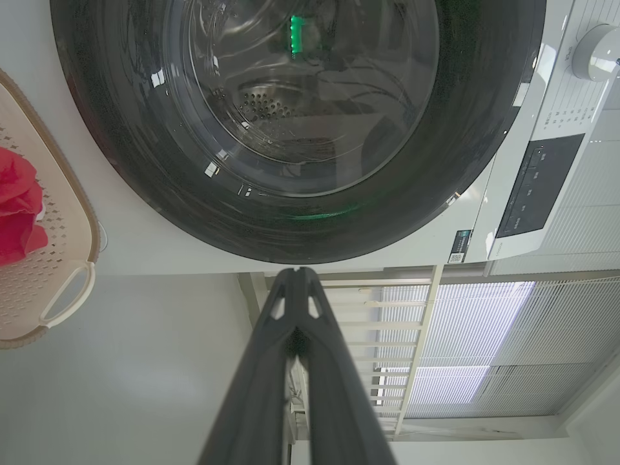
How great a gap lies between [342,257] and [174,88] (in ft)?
0.965

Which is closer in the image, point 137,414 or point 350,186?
point 350,186

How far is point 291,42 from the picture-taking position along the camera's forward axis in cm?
34.7

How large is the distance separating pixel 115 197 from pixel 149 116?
5.96 inches

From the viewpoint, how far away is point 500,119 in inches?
12.62

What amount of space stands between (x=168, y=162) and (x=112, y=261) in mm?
244

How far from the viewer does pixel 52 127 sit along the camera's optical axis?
36.2 centimetres

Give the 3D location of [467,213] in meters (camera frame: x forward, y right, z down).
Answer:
(0.436, 0.214, -0.026)

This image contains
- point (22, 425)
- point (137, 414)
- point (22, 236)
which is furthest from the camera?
point (137, 414)

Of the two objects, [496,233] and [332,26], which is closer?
[332,26]

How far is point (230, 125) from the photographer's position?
0.396 m

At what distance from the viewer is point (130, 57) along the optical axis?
0.302 m

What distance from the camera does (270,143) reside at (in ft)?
1.337

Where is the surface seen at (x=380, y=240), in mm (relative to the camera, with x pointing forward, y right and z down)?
(411, 90, 11)

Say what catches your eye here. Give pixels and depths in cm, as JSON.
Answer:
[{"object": "bare steel drum", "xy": [276, 110], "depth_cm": 38.9}]

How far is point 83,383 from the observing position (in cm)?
55.9

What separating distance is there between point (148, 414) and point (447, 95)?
3.002ft

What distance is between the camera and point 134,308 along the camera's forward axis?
28.53 inches
